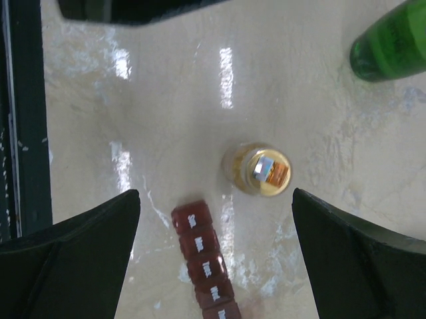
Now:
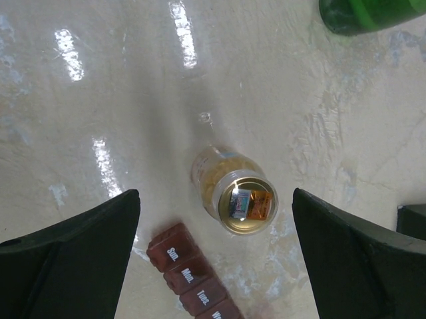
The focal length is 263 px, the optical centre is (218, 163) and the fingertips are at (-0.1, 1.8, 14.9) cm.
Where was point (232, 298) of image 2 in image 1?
[231, 283]
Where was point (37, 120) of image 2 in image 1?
[119, 89]
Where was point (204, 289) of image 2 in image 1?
[209, 260]
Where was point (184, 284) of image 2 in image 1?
[194, 252]
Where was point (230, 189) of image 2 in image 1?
[257, 156]
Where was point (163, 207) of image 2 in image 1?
[192, 182]
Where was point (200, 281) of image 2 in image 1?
[207, 253]
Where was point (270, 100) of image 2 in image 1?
[298, 117]
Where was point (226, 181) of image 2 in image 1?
[255, 150]
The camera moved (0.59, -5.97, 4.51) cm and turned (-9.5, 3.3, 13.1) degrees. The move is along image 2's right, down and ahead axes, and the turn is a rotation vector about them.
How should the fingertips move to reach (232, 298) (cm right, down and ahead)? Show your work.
Same point in image 1: (231, 283)
Lens distortion: small
Without the rotation = (231, 283) rotated by (9.5, -3.3, -13.1) degrees = (236, 230)
Shift in y = 230 - 298 = -68 px
Pixels from centre = 230 - 163 = 67 px
Depth = (focal length * move down - pixels from centre * move ahead) / shift = (263 * (-5.97) - 67 * 4.51) / (-68) = (-1570.11 - 302.17) / (-68) = -1872.28 / (-68) = 27.5 cm
Right of the camera ≈ 1.5 cm
Down from the camera ≈ 14.3 cm
Offset = (right, down, depth) - fingertips = (1.5, 14.3, 27.5) - (-0.1, 1.8, 14.9) = (1.6, 12.5, 12.6) cm
Between the fingers? no
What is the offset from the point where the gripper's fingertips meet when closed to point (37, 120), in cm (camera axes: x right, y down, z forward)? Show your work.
Same point in image 1: (119, 89)
Lens distortion: small
Without the rotation = (119, 89) rotated by (9.5, -3.3, -13.1) degrees = (74, 66)
Shift in y = 66 - 120 = -54 px
Pixels from centre = 66 - 163 = -97 px
Depth = (focal length * move down - pixels from centre * move ahead) / shift = (263 * (-5.97) - (-97) * 4.51) / (-54) = (-1570.11 - (-437.47)) / (-54) = -1132.64 / (-54) = 21.0 cm
Right of the camera ≈ -14.7 cm
Down from the camera ≈ -3.5 cm
Offset = (right, down, depth) - fingertips = (-14.7, -3.5, 21.0) - (-0.1, 1.8, 14.9) = (-14.6, -5.3, 6.1) cm
Between the fingers? no
